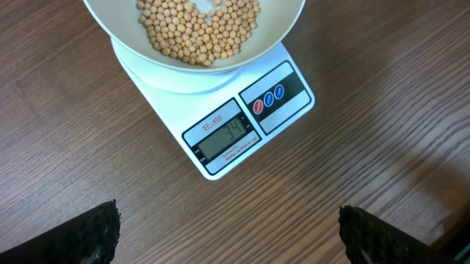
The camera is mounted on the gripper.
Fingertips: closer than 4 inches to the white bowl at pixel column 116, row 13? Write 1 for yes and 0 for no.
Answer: 0
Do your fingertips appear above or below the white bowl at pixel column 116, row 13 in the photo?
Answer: Below.
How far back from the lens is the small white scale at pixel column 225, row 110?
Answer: Approximately 9.7 inches.
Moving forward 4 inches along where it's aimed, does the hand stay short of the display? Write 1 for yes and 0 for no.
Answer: 1
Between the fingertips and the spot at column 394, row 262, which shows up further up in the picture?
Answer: The fingertips.
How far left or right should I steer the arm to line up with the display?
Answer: Left: 0.1 inches.
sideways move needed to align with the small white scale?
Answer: Left: 0.4 inches.
